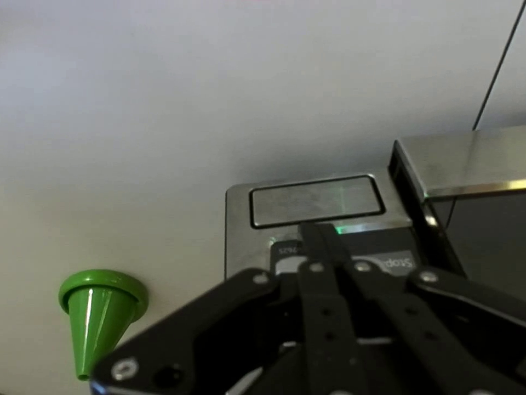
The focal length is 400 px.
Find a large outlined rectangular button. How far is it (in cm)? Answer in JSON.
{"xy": [315, 202], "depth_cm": 19.7}
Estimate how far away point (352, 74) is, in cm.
20.3
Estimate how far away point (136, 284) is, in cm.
32.5
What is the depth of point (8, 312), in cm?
35.7
